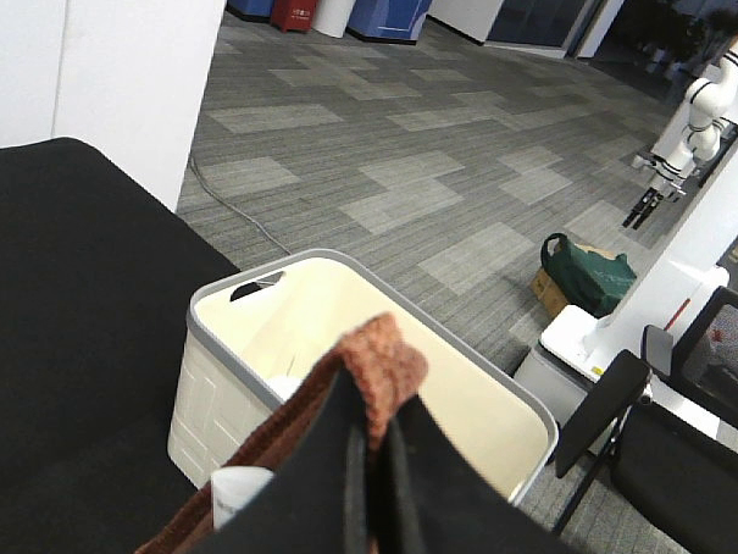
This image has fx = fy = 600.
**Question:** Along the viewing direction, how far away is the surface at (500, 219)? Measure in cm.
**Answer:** I'd say 343.1 cm.

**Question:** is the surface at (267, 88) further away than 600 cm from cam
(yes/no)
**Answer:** No

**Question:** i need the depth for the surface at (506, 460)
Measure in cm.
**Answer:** Its depth is about 69.9 cm.

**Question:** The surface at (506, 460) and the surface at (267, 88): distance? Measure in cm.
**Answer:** Somewhere around 354.1 cm.

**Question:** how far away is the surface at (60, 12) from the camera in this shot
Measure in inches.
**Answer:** 40.5 in, roughly.

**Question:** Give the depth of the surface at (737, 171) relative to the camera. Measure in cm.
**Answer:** The surface at (737, 171) sits about 173.9 cm away.

